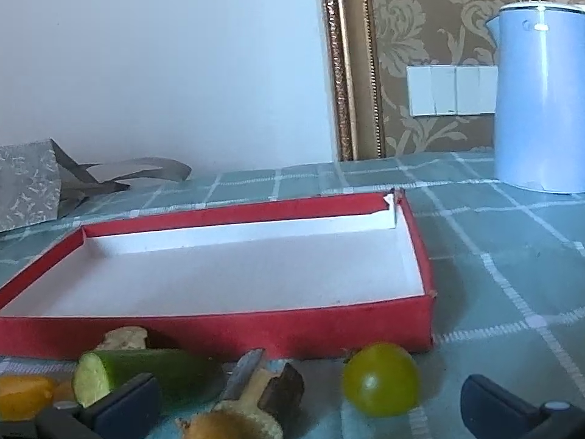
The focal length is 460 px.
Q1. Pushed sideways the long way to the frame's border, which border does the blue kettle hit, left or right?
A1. Left

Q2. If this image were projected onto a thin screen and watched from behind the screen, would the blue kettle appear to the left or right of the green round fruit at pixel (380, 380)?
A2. Left

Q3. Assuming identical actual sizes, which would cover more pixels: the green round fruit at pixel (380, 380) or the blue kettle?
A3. The green round fruit

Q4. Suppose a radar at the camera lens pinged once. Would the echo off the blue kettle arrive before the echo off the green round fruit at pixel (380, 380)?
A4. No

